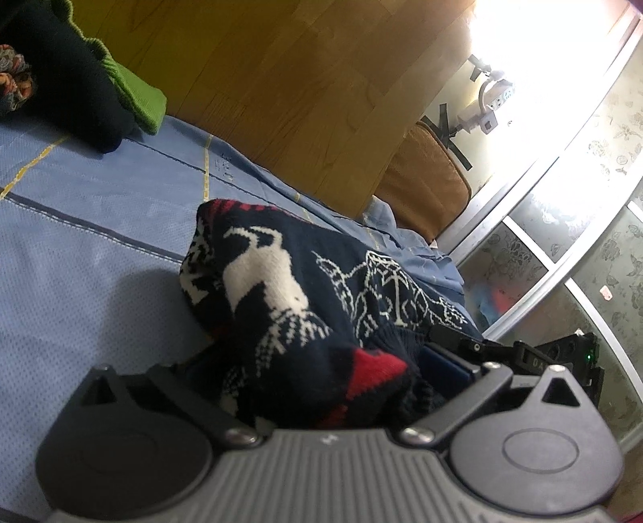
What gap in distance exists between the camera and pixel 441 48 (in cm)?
39.8

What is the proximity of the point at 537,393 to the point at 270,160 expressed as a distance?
0.458 meters

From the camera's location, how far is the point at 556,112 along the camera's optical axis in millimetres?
590

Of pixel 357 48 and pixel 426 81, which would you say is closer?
pixel 357 48

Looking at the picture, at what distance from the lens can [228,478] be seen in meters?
0.047

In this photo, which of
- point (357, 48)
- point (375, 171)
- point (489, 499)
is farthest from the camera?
point (375, 171)

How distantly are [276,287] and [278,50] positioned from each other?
0.394 metres

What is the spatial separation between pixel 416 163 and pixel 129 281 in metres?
0.558

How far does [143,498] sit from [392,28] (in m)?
0.554

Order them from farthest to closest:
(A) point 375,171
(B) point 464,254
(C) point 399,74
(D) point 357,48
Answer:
(B) point 464,254 > (A) point 375,171 > (C) point 399,74 > (D) point 357,48

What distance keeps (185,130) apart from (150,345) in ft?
1.097

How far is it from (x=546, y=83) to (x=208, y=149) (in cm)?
83.5

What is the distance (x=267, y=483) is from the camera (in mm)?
47

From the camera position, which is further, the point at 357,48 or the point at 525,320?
the point at 525,320

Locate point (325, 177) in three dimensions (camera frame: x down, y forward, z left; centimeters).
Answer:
(-16.7, 49.5, 0.3)

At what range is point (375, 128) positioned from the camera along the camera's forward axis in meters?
0.474

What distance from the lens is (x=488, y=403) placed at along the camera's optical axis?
7.4 cm

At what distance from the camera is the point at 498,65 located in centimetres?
42.8

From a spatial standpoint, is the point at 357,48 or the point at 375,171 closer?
the point at 357,48

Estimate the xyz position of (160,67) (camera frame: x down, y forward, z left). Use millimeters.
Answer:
(-275, 281, 221)

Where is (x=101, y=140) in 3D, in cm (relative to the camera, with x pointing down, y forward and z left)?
(-11.4, 18.1, 19.2)

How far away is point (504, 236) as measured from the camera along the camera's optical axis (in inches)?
27.91

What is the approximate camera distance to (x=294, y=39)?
324 millimetres
